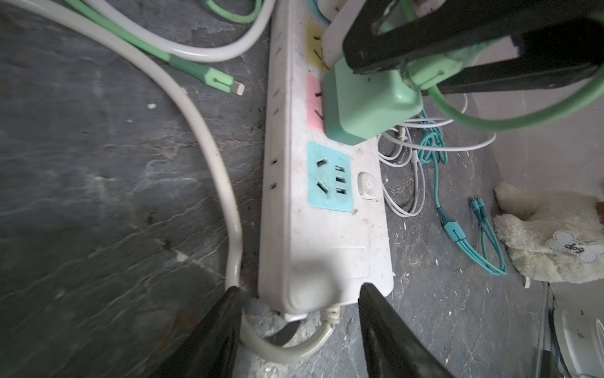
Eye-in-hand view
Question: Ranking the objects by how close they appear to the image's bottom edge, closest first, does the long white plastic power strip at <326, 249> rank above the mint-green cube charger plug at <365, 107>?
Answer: yes

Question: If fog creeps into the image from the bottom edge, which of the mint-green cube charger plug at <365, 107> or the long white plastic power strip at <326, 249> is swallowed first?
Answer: the long white plastic power strip

